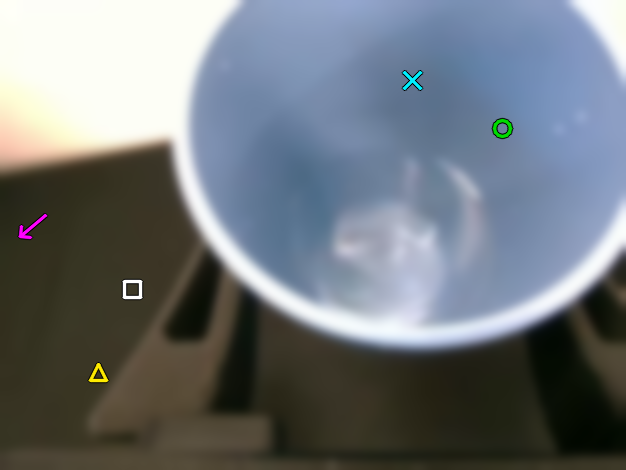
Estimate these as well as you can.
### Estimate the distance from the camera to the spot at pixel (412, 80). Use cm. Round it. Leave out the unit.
12

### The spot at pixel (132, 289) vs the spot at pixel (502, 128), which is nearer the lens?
spot at pixel (502, 128)

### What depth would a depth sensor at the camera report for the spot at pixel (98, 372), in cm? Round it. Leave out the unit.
32

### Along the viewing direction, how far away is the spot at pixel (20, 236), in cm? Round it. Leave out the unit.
38

